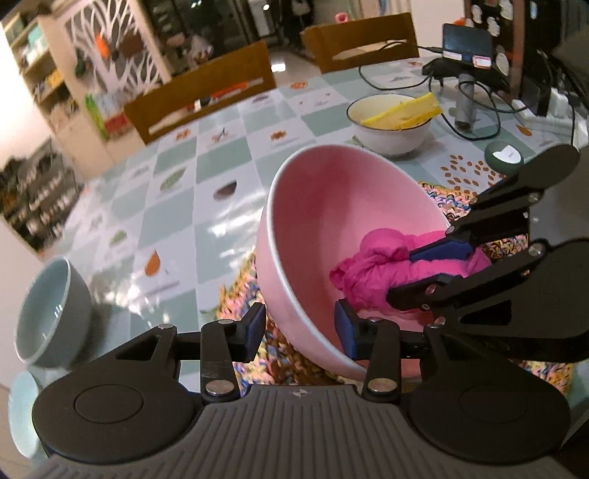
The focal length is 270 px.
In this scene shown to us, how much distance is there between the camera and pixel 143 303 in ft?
0.945

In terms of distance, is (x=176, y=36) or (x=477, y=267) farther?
(x=176, y=36)

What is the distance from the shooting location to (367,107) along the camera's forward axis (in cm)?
35.6

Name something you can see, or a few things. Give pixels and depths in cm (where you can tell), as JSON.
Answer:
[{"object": "pink bowl", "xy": [313, 206], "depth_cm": 17.3}, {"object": "checked table", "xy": [177, 206], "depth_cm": 39.2}, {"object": "grey bowl", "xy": [52, 313]}]

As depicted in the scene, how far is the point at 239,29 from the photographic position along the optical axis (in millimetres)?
3548

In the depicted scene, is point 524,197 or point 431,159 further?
point 431,159

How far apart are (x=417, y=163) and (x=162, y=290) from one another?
360 millimetres

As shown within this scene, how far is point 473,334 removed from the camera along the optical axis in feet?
0.295

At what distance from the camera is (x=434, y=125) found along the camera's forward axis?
0.384 m

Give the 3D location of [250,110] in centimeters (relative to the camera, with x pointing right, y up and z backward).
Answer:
(-11.6, 28.9, -55.5)

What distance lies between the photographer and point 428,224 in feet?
0.668

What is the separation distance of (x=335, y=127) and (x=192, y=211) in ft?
0.866

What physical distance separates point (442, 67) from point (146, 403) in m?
0.557

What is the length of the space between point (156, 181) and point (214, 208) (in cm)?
19.8

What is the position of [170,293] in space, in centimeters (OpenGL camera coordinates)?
(-15.2, -6.0, -28.9)

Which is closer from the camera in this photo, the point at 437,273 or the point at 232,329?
the point at 232,329

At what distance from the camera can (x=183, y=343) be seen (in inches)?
3.52

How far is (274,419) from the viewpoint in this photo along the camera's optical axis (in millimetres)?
49
